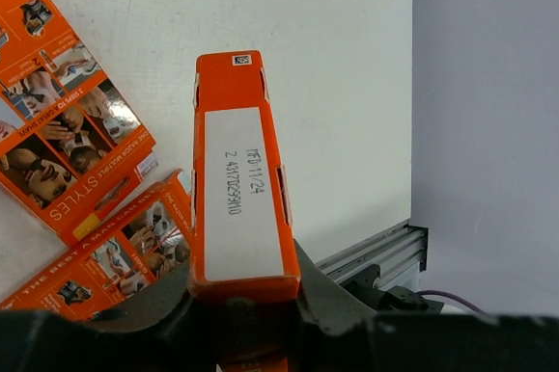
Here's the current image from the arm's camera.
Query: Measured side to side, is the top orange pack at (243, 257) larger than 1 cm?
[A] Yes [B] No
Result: A
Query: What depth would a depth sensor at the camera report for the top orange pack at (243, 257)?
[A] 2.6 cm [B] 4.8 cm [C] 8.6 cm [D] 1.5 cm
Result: C
